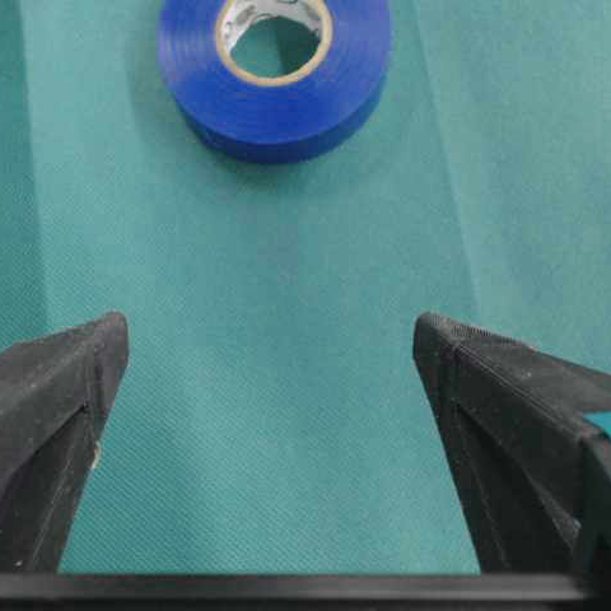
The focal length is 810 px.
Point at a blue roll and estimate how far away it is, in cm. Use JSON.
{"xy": [292, 117], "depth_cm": 24.3}
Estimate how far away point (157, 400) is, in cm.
24.5
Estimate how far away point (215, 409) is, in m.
0.243
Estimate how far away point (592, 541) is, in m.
0.086
